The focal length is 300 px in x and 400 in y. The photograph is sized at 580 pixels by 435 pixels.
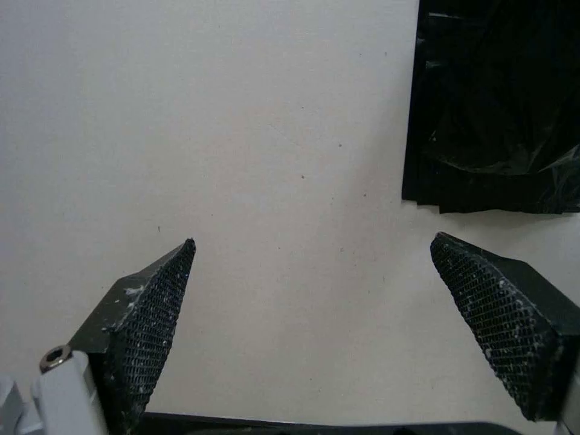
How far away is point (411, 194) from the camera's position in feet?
1.62

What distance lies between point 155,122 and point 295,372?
428mm

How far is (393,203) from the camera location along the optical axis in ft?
1.65

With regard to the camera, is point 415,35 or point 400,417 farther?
point 400,417

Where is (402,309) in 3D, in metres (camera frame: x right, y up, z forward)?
(0.208, -0.121, 0.536)

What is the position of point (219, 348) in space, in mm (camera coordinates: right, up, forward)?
(-135, -186, 573)

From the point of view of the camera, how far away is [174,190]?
526 millimetres

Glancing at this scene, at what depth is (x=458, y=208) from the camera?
491 mm

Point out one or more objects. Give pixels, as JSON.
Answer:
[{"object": "sheaf", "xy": [496, 109]}]

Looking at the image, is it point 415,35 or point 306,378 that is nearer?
point 415,35

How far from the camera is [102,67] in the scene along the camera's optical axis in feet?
1.63

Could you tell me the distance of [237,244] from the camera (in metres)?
0.54

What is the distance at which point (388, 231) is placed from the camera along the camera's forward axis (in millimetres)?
512

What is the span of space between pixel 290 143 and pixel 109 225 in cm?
35.5

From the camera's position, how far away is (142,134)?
0.51 meters

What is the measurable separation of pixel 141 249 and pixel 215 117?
0.770 feet

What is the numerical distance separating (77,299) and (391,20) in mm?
681
